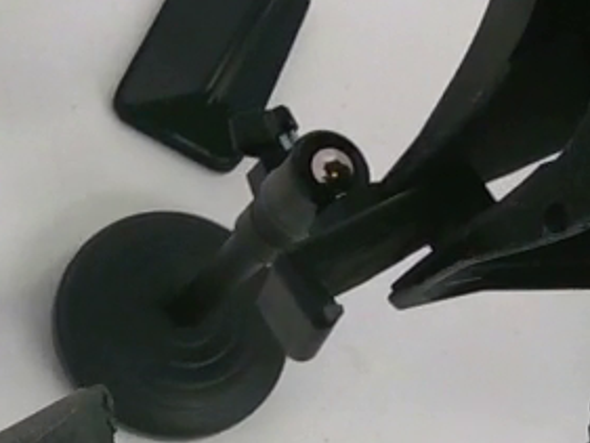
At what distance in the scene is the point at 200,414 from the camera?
0.386 meters

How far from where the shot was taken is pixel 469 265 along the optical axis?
0.240m

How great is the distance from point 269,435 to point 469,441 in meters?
0.126

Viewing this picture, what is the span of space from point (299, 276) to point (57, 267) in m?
0.210

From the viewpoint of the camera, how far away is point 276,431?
16.35 inches

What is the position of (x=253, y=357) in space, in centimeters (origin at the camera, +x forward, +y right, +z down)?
(40.7, -2.0, 6.8)

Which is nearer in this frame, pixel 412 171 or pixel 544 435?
pixel 412 171

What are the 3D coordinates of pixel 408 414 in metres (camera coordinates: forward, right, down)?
(0.453, 0.064, 0.109)

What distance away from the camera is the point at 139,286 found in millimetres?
396

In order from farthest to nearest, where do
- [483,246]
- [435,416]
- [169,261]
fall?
[435,416] > [169,261] > [483,246]

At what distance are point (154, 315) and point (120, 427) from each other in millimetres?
54

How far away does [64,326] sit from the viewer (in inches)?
14.86

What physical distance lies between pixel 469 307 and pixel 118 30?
25.7 cm

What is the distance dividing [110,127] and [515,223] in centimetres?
27.8

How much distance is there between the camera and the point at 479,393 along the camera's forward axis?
480 millimetres

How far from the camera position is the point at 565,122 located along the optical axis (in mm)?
235

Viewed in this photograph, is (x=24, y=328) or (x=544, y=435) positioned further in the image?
(x=544, y=435)

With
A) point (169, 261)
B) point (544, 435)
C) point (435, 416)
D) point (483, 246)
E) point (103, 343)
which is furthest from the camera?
point (544, 435)

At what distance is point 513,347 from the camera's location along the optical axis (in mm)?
505

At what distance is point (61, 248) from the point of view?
40.5cm

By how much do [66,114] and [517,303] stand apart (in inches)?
11.51

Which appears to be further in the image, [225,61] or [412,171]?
[225,61]

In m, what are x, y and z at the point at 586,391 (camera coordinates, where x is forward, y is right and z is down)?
(0.519, 0.191, 0.111)
